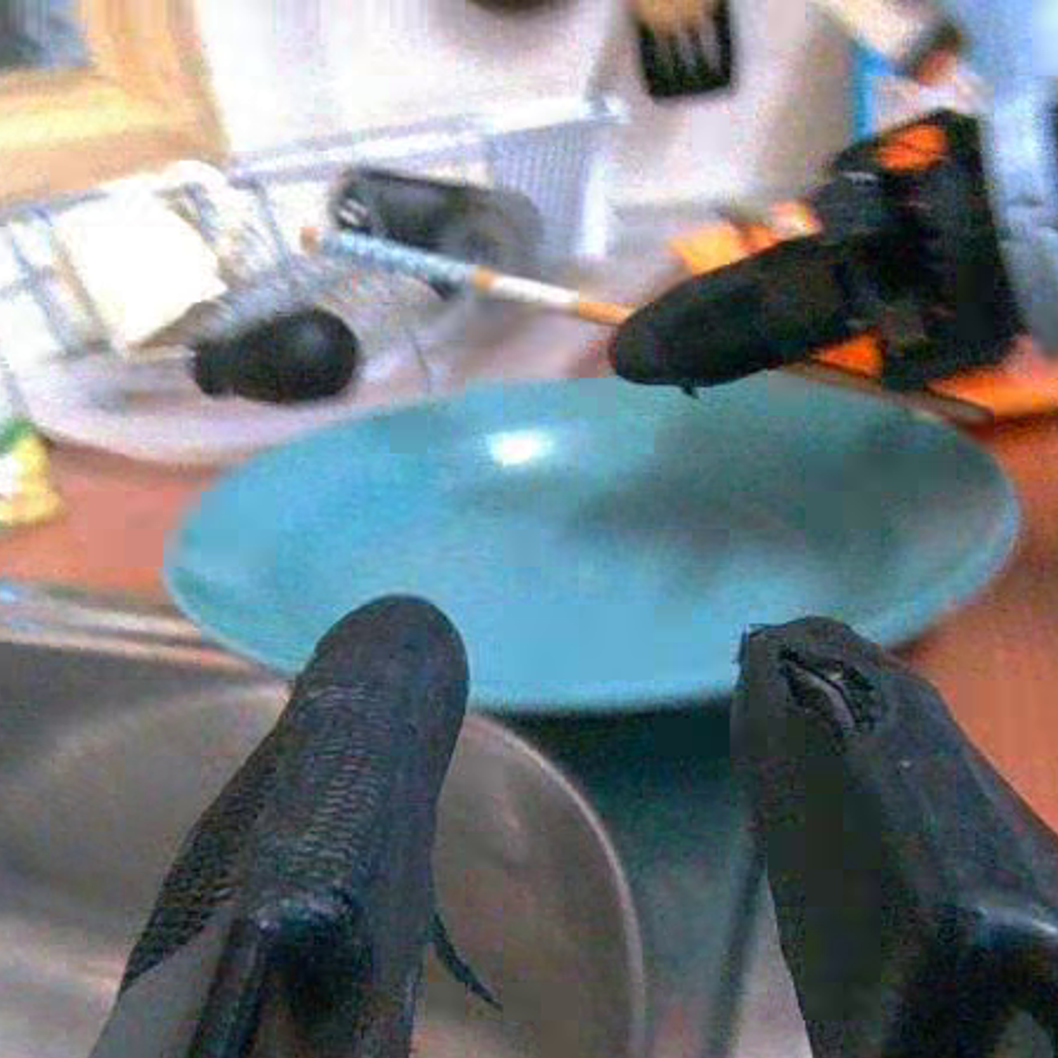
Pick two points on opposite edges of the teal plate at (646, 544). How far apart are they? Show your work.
Real span ≈ 21.7 cm
Edges: (168, 556), (1013, 536)
Span in the image = √((1013 − 168)² + (556 − 536)²) = 845 px
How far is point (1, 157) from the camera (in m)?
0.552
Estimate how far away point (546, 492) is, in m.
0.343
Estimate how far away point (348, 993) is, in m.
0.061
